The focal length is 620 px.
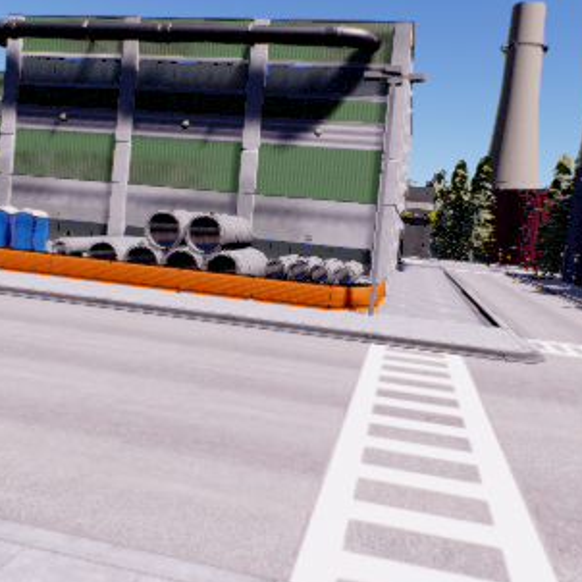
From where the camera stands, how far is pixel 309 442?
1093 centimetres

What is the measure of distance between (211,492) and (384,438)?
4.06 meters

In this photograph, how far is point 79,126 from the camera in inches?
1457

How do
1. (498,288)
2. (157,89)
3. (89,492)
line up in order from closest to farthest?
1. (89,492)
2. (157,89)
3. (498,288)

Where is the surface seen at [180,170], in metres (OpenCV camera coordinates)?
(-6.68, -7.33, 36.08)

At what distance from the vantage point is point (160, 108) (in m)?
35.9

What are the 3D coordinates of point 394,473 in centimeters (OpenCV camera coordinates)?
(158, 279, 998)

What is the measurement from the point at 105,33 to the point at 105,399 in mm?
29119

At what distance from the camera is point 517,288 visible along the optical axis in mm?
53537

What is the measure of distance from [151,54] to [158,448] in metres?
31.4

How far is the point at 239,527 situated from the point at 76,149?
34148 millimetres

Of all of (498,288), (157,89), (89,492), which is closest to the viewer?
(89,492)

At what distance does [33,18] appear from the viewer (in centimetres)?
3691

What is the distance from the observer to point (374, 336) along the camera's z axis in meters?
21.2

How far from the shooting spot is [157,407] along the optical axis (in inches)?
469

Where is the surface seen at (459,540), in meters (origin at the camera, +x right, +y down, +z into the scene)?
(2.08, 3.06, 8.06)

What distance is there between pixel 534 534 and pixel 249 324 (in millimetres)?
14190

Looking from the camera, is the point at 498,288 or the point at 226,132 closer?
the point at 226,132

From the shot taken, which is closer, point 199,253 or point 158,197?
point 199,253

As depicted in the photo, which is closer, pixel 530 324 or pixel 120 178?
pixel 530 324

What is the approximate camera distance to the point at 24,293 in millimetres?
23504

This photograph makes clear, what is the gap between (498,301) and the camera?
1567 inches

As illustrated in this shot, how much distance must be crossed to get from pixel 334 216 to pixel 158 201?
1061cm
